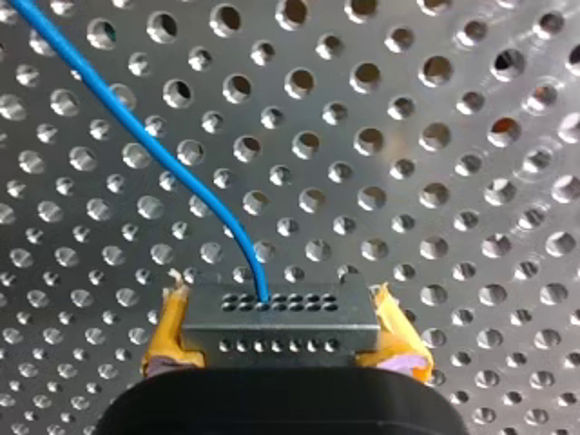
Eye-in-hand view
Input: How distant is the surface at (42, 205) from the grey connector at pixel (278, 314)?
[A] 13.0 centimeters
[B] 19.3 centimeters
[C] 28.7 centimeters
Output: A
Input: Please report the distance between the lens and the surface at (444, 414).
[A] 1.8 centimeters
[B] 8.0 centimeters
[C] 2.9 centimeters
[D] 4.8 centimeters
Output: B
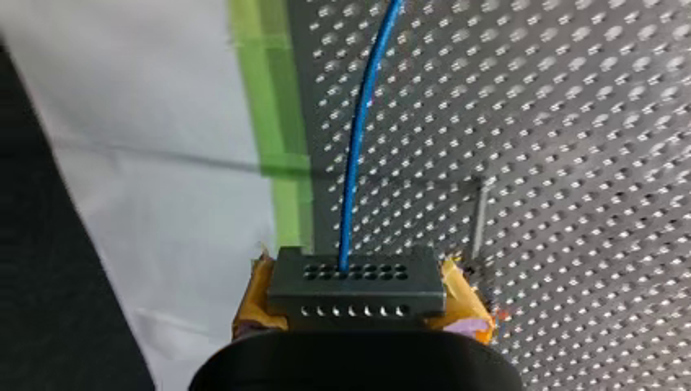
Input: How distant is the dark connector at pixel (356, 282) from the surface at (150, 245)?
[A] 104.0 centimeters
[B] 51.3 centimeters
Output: B
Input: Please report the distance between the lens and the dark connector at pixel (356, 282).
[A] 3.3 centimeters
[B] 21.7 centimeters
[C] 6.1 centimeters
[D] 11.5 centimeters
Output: D
